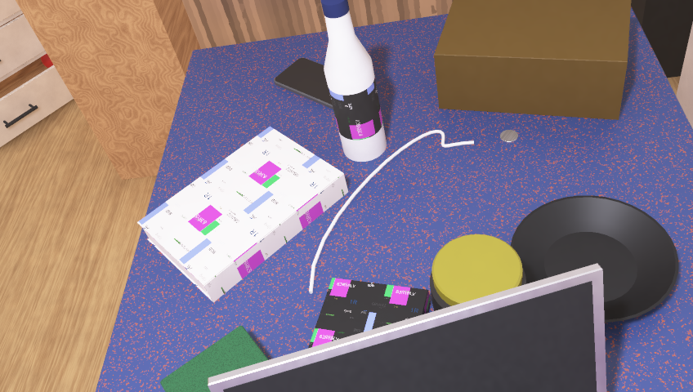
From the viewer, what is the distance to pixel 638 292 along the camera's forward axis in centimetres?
70.0

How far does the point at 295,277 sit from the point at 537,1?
1.649 ft

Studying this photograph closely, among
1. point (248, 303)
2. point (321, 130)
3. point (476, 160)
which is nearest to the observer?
point (248, 303)

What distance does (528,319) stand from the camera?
52.4cm

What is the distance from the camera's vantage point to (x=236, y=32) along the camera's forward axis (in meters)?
1.228

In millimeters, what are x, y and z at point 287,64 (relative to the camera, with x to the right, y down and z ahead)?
(-95, -211, 1097)

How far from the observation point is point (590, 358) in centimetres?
55.8

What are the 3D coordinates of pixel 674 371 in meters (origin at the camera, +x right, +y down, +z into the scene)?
(0.311, 0.167, 0.646)

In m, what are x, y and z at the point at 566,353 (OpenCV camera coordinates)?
(0.178, 0.127, 0.550)

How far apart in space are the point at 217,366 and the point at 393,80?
0.518m

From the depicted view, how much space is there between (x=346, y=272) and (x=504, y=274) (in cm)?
23.1

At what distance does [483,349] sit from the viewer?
532 millimetres

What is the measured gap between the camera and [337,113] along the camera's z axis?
86.9 centimetres

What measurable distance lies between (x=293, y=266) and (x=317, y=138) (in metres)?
0.225

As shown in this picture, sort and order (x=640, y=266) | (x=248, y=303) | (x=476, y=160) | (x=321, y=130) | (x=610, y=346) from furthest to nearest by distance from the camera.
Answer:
(x=321, y=130) > (x=476, y=160) > (x=248, y=303) > (x=640, y=266) > (x=610, y=346)

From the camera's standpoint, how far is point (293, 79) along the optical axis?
3.455ft

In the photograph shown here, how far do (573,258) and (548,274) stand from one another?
3.5cm

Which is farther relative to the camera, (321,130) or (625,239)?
(321,130)

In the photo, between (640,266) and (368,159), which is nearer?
(640,266)

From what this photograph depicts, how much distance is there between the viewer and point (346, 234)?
83.2cm

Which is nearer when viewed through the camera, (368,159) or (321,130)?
(368,159)

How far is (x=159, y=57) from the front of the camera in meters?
1.653

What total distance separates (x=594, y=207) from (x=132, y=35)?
1.212 metres
